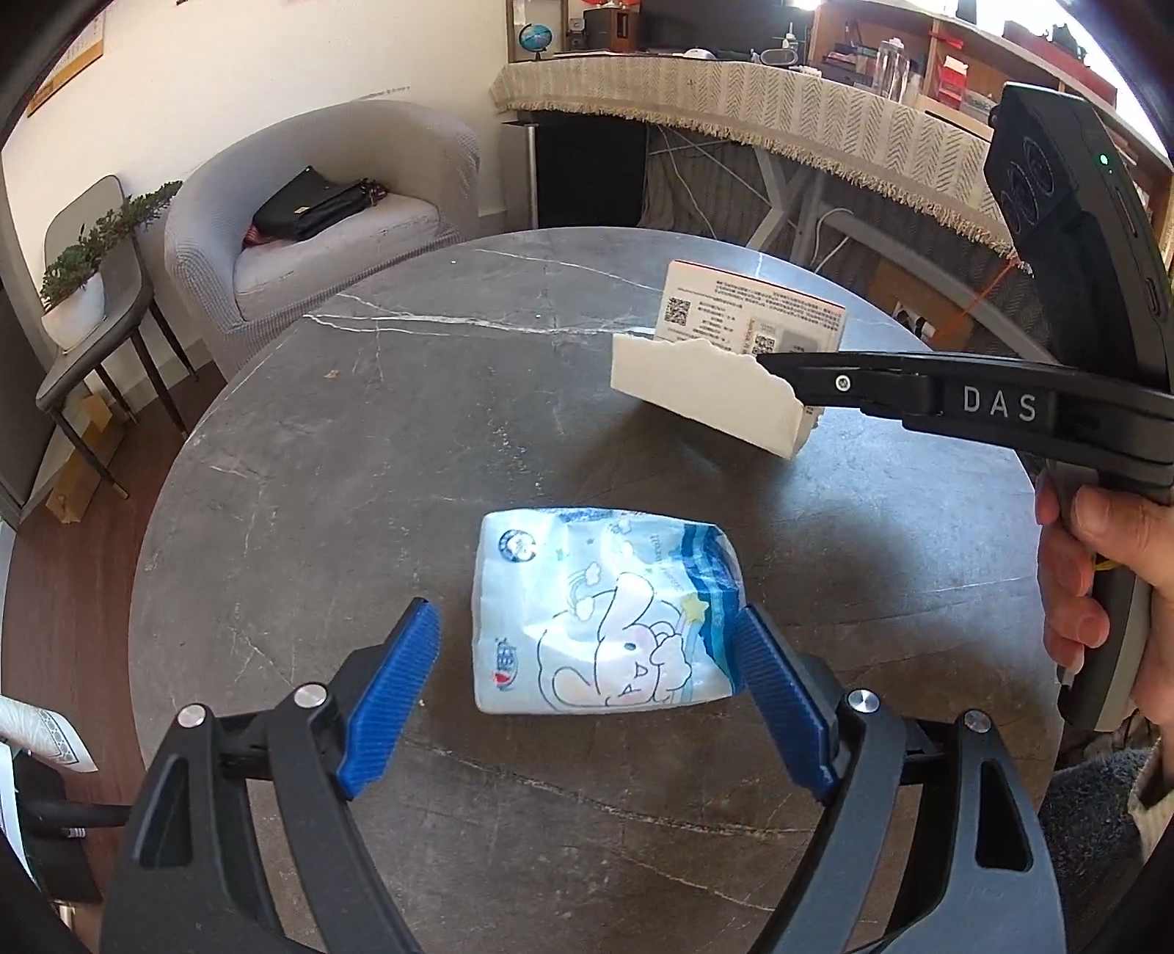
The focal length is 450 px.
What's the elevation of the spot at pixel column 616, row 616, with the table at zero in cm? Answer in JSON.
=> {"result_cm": 3}
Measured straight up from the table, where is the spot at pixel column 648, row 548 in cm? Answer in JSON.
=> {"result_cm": 3}
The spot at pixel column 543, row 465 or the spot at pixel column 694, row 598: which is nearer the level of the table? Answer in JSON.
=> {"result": "spot at pixel column 543, row 465"}
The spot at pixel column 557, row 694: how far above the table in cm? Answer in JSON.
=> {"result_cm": 2}
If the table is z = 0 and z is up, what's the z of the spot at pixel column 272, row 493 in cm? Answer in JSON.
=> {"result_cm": 0}
